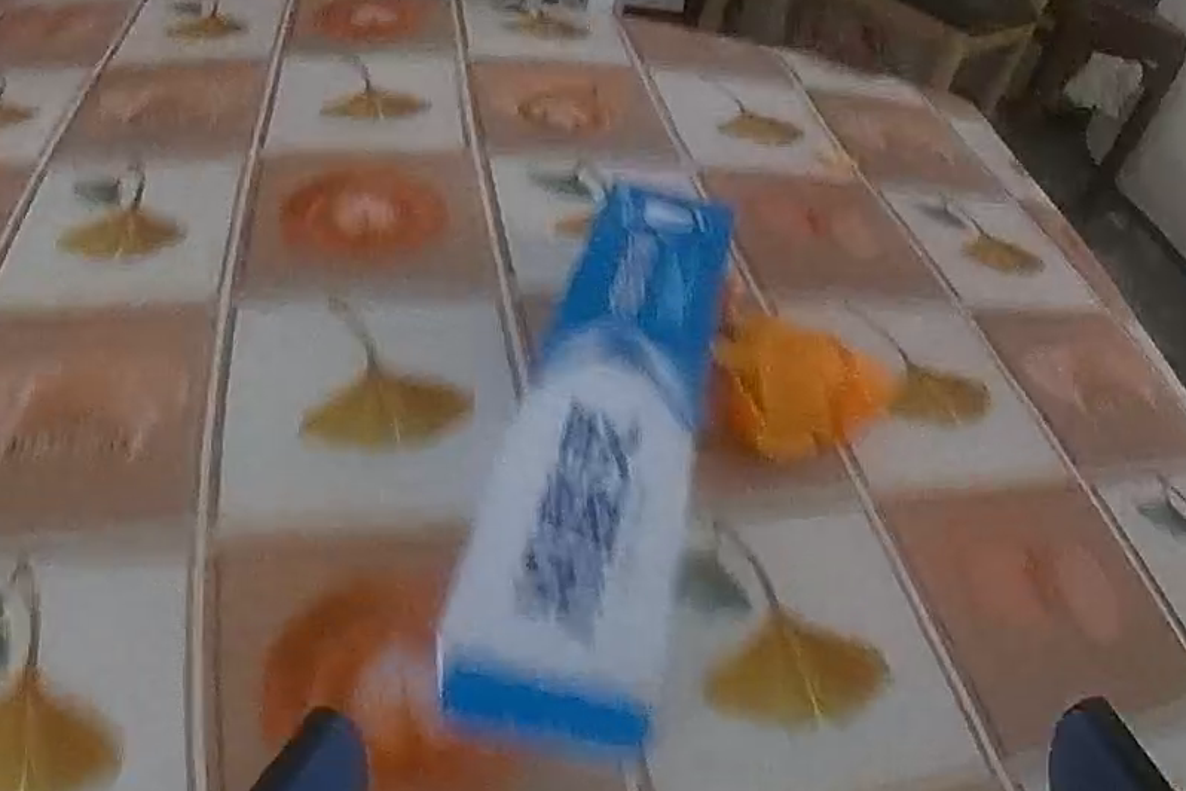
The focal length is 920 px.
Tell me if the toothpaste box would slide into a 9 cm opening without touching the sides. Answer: yes
